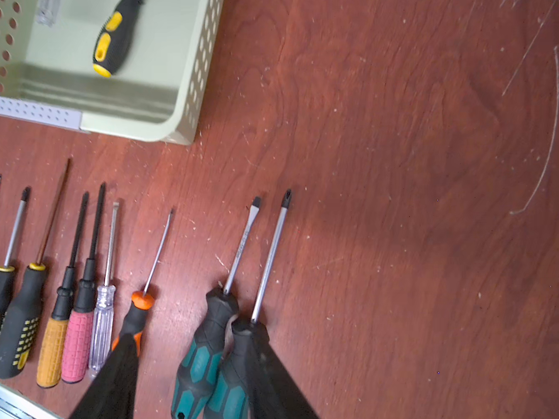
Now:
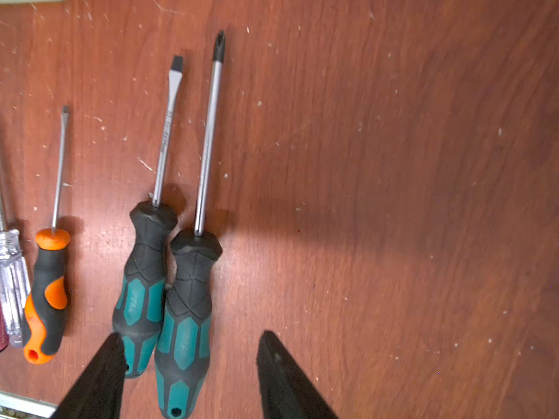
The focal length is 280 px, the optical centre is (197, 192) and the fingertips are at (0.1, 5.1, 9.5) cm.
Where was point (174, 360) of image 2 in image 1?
out of view
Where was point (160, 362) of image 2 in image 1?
[210, 418]
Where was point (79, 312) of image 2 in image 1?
[144, 362]
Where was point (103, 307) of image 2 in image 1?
[164, 362]
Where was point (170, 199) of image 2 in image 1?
[234, 290]
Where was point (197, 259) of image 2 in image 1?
[252, 341]
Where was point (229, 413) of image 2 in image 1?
out of view
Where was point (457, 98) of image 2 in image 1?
[448, 265]
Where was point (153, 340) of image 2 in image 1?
[207, 398]
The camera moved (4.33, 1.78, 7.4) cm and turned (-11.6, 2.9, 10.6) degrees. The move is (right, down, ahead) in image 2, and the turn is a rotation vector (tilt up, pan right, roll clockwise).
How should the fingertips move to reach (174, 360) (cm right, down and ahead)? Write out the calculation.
In image 1: out of view, so can't triangulate
Estimated depth ≈ 15.5 cm
Right of the camera ≈ -1.3 cm
Down from the camera ≈ 8.7 cm
Offset = (right, down, depth) - fingertips = (-1.3, 8.7, 15.5) - (0.1, 5.1, 9.5) = (-1.4, 3.6, 6.0) cm
Would the fingertips close on that exact spot? no
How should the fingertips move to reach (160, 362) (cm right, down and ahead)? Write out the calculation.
In image 1: (210, 418)
Lens distortion: small
Corrected for the turn = (210, 418) rotated by (11.6, -2.9, -10.6) degrees = (226, 332)
Disparity in x = 226 - 160 = 66 px
Pixels from centre = 226 - 197 = 29 px
Depth = (focal length × move right - pixels from centre × move ahead) / disparity = (280 × 4.33 - 29 × 7.4) / 66 = (1212.4 - 214.6) / 66 = 997.8 / 66 = 15.1 cm
Right of the camera ≈ -2.0 cm
Down from the camera ≈ 8.6 cm
Offset = (right, down, depth) - fingertips = (-2.0, 8.6, 15.1) - (0.1, 5.1, 9.5) = (-2.1, 3.5, 5.6) cm
Would the fingertips close on that exact spot? no
